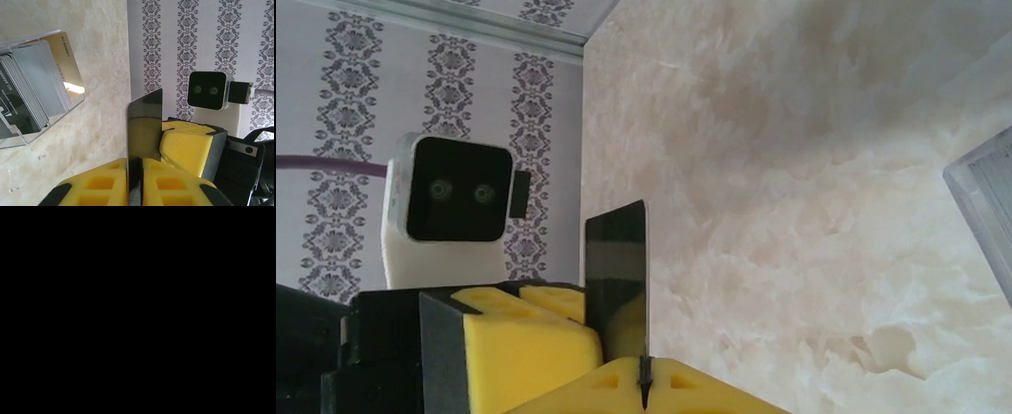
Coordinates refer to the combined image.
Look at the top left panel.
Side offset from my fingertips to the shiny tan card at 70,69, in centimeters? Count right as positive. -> -9
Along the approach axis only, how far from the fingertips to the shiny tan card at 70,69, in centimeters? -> 15
